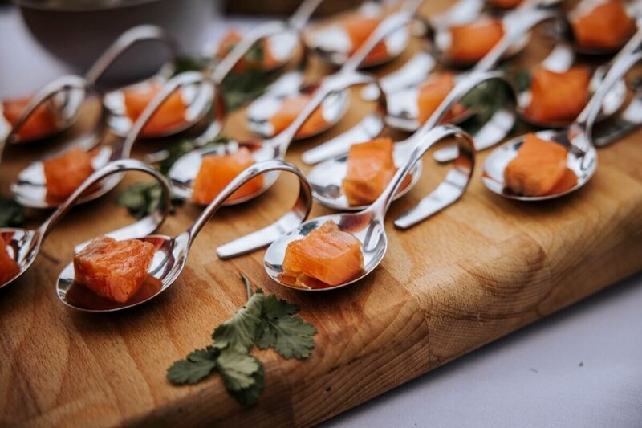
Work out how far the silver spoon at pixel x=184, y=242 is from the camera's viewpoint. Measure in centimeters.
41.4 cm

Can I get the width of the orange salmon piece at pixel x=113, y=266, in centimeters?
2.3 cm

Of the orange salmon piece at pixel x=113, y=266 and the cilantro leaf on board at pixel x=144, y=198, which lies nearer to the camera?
The orange salmon piece

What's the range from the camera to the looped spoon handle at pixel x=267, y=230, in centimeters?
43.1 cm

